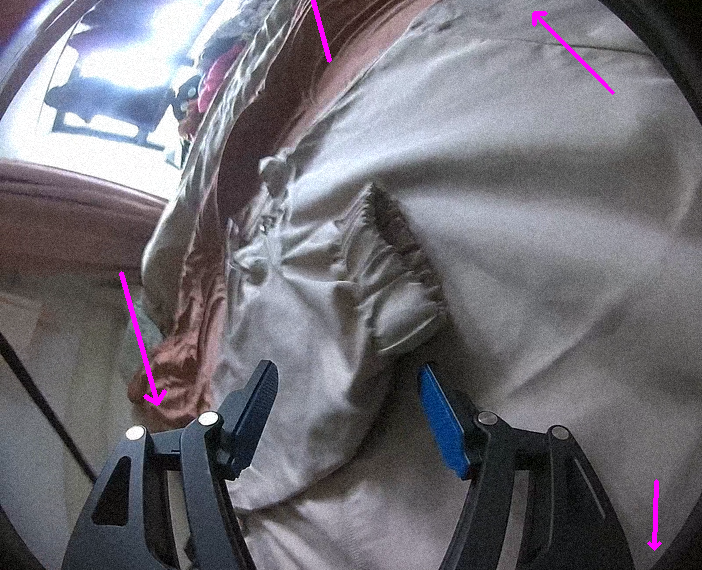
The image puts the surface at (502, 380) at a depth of 4.4 in.
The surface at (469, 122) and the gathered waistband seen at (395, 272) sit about 4.8 in from each other.
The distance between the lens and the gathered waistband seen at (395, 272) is 6.0 in.
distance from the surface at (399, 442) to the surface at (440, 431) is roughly 3.2 in
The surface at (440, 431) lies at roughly 3.4 in from the camera.
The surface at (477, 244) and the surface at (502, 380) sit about 2.8 in from each other.
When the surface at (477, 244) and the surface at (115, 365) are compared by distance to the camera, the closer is the surface at (477, 244).
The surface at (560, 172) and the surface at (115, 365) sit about 63.7 in from each other.
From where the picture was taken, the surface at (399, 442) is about 6.0 in away.
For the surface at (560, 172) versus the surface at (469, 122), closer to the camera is the surface at (560, 172).
